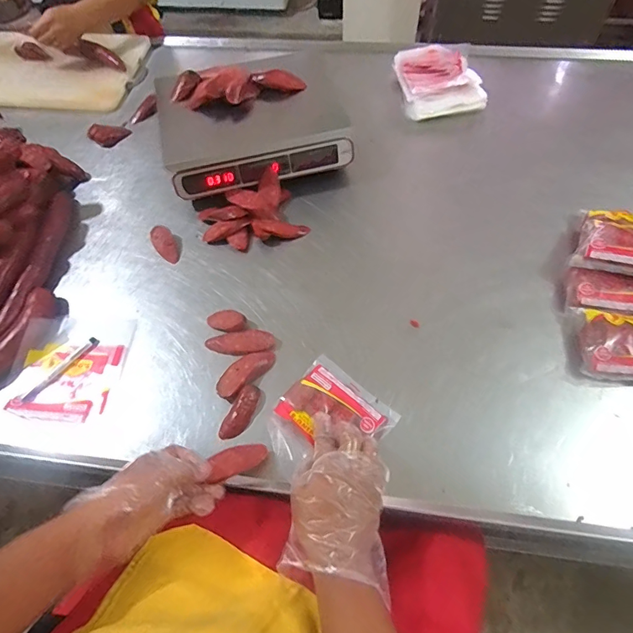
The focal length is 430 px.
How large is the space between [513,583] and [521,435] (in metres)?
0.859

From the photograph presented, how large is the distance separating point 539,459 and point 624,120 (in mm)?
859

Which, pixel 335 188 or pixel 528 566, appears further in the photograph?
pixel 528 566

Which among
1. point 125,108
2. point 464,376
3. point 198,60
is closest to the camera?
point 464,376

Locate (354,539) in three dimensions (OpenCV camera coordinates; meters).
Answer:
(0.044, 0.254, 0.485)

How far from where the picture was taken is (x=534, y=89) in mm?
1005

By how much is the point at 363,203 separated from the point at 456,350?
13.87 inches

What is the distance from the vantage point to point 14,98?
994mm

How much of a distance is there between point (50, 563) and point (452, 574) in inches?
17.86

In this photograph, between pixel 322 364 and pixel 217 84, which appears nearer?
pixel 322 364

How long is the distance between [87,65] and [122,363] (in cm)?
86.7

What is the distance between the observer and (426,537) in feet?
1.903

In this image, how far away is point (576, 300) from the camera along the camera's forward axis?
2.220 ft

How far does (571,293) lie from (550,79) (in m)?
0.638

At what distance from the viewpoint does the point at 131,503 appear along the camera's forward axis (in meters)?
0.445

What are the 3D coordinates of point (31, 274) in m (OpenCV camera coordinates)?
(-0.491, -0.073, 0.734)

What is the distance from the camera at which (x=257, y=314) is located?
0.712 metres

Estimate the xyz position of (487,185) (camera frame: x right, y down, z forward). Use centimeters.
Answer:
(34.0, -26.2, 84.9)

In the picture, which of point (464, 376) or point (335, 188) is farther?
point (335, 188)

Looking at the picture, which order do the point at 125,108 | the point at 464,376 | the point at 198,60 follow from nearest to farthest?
the point at 464,376 → the point at 125,108 → the point at 198,60

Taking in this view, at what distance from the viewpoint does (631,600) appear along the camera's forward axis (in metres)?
1.137

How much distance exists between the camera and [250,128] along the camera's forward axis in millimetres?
857

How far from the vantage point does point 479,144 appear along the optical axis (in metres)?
0.907
